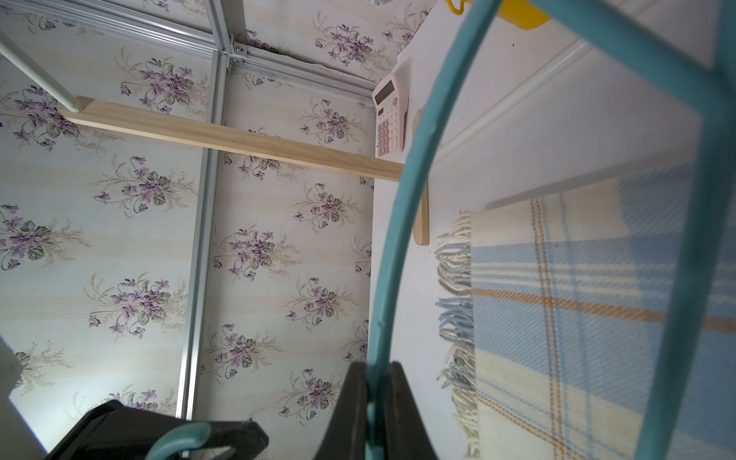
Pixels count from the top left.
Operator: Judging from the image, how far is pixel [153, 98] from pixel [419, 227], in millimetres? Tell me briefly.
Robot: The Euclidean distance from pixel [153, 98] to pixel [419, 227] measures 633mm.
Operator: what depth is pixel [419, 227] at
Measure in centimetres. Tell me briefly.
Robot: The camera sees pixel [419, 227] at a depth of 42.3cm.
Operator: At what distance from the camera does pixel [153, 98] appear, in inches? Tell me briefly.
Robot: The camera sees pixel [153, 98] at a depth of 22.2in.
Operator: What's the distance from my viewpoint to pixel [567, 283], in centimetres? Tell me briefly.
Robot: Relative to the camera, pixel [567, 283] sits at a depth of 20.0cm.
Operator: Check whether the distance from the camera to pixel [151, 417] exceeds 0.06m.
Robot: Yes.
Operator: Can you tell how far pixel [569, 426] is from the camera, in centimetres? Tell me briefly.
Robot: The distance from the camera to pixel [569, 426] is 19.3cm.
